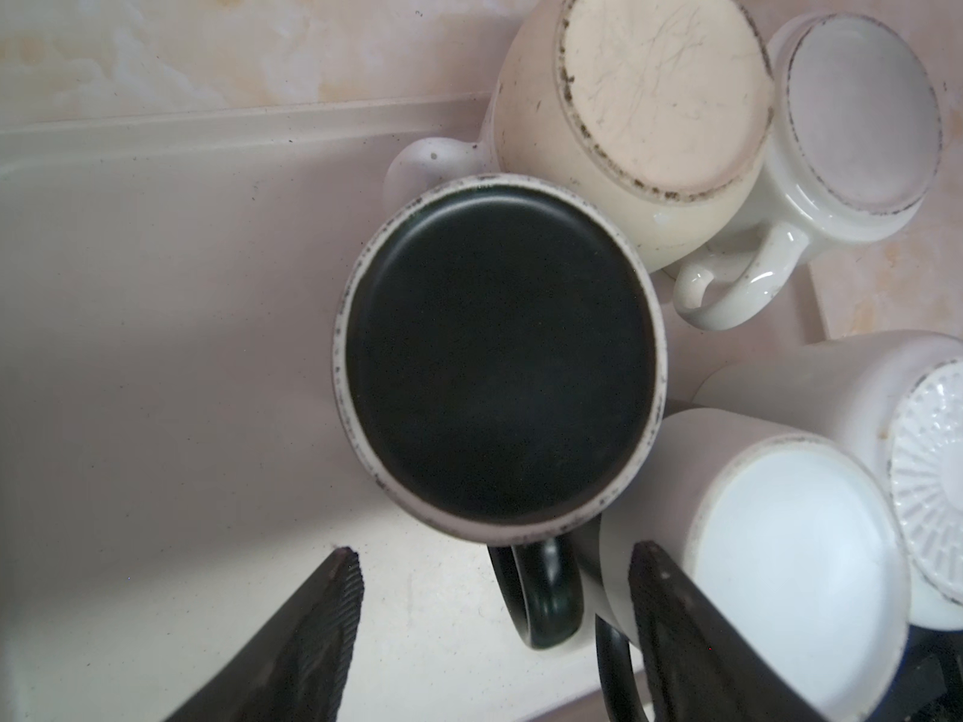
**Question:** To narrow the gripper's gap from the cream mug at 628,111, is a move to the left or to the right needed?
Options: right | left
**Answer:** right

**Question:** fingertips to the left of the white mug at 853,146?
Options: Yes | No
**Answer:** Yes

**Question:** If a person carried the black mug at 500,344 to the tray at 139,482, would they be moving it farther from the camera or closer to the camera?
Options: closer | farther
**Answer:** farther

**Question:** to bring the black mug at 500,344 to the white mug at 853,146, closer to camera or farther from camera?
Options: closer | farther
**Answer:** farther

**Question:** Horizontally speaking, would a leftward step take the gripper toward the tray at 139,482?
Options: No | Yes
**Answer:** Yes

**Question:** For moving the black mug at 500,344 to the cream mug at 628,111, state the direction in the image: up or down.
Options: up | down
**Answer:** up

**Question:** To end up at the white mug at 853,146, should the black mug at 500,344 be nudged left or right?
Options: left | right
**Answer:** right

**Question:** Should the gripper move down or up in the image if it needs to close in on the white mug at 853,146?
Options: down | up
**Answer:** up

